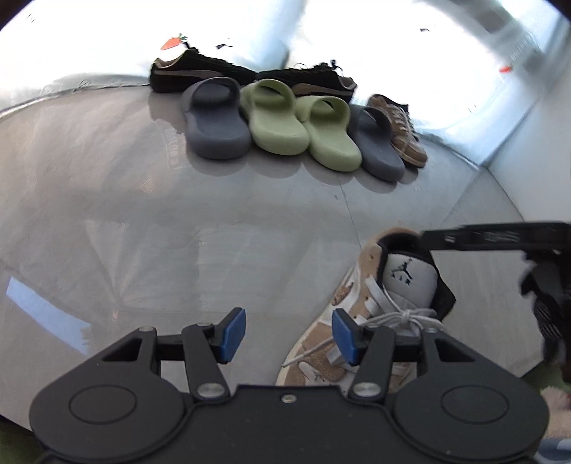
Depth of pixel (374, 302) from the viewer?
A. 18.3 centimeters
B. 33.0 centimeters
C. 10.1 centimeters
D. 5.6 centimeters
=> A. 18.3 centimeters
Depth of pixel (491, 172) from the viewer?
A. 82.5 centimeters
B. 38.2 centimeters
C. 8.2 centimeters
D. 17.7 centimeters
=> A. 82.5 centimeters
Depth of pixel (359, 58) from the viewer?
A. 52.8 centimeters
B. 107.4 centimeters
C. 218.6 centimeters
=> A. 52.8 centimeters
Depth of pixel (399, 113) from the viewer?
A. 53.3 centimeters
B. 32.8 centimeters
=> A. 53.3 centimeters
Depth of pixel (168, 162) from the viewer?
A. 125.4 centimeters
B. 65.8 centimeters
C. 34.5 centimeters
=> C. 34.5 centimeters
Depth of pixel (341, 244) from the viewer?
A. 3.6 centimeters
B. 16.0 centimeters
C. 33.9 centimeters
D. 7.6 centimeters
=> C. 33.9 centimeters
